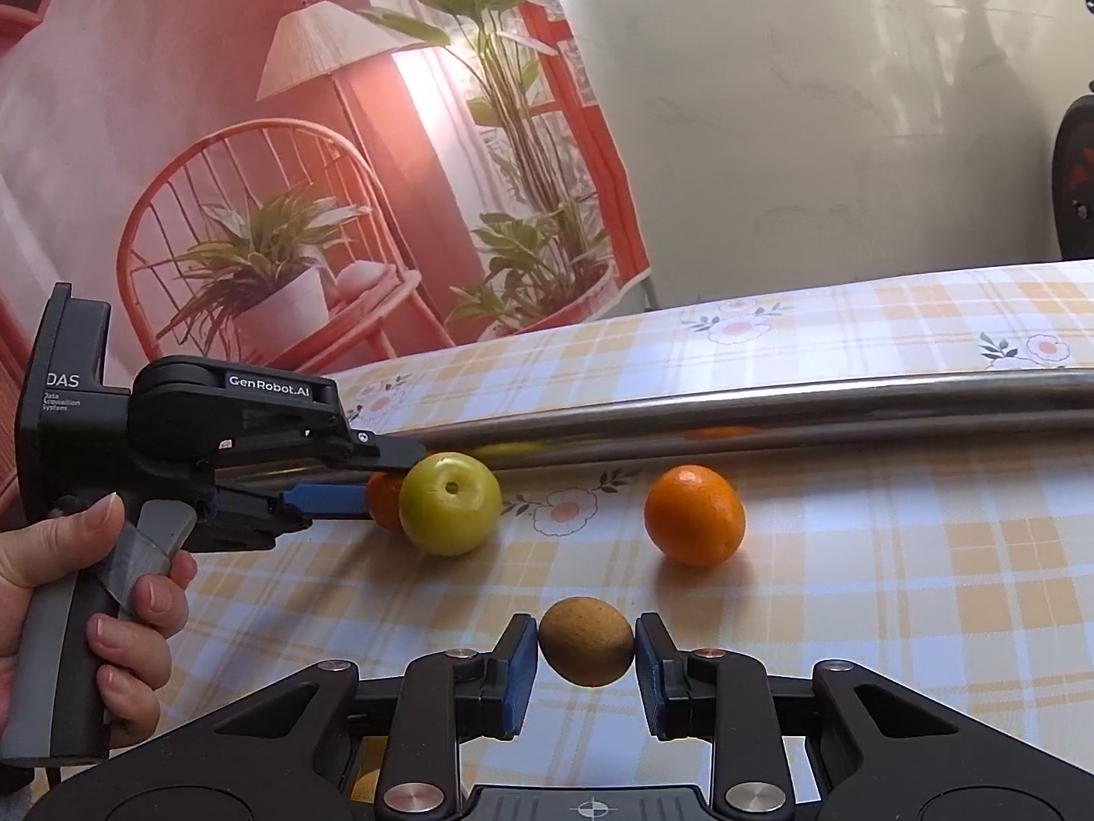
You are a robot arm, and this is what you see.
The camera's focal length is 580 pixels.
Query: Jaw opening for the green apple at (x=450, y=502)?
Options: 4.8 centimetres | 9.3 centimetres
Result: 4.8 centimetres
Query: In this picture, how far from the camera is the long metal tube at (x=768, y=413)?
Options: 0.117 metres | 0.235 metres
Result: 0.235 metres
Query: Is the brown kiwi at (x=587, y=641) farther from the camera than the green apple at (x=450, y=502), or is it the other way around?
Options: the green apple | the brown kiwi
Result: the green apple
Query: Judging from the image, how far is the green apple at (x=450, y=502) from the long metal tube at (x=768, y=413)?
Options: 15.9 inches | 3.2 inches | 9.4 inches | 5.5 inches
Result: 5.5 inches
